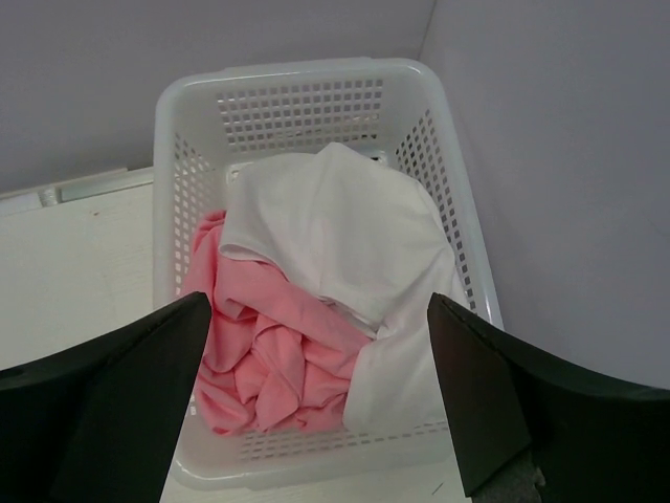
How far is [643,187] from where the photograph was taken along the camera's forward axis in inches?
8.07

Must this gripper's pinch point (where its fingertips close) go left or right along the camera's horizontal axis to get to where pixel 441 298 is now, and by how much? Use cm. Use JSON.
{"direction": "right", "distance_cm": 4.2}

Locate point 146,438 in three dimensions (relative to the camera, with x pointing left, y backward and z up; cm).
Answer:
(4.7, -10.1, -4.5)

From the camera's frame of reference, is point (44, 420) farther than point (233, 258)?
No

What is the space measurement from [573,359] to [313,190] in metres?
0.246

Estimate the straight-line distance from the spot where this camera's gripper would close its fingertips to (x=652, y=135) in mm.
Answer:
180

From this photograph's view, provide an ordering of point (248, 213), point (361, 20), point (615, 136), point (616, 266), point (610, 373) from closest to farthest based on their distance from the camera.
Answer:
point (615, 136) → point (616, 266) → point (610, 373) → point (248, 213) → point (361, 20)

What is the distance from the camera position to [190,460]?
0.285m

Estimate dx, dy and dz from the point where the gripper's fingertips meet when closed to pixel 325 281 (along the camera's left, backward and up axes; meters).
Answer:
(0.002, -0.164, -0.001)

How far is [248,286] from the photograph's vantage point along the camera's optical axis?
0.946 ft

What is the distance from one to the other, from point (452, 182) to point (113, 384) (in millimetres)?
323

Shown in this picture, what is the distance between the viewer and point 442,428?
0.302m

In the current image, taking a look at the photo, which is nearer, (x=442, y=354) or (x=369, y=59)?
(x=442, y=354)

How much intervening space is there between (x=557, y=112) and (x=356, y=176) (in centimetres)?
17.2

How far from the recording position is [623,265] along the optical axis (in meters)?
0.230

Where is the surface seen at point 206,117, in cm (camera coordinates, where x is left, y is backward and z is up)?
(12.3, -39.1, 13.4)

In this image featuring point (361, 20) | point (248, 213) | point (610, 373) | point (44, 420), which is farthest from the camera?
point (361, 20)

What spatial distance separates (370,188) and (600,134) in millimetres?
188

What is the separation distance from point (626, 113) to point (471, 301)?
0.177 meters

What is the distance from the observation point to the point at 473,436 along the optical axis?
4.05 inches

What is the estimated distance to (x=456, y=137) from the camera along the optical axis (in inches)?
14.29

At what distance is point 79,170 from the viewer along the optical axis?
0.459 meters

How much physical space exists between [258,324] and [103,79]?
10.24 inches

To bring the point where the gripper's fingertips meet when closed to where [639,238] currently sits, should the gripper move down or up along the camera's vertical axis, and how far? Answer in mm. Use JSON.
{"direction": "up", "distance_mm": 27}

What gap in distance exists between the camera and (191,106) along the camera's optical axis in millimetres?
377

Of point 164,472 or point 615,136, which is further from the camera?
point 615,136

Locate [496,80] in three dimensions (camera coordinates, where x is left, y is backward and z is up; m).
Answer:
(-0.121, -0.305, 0.133)
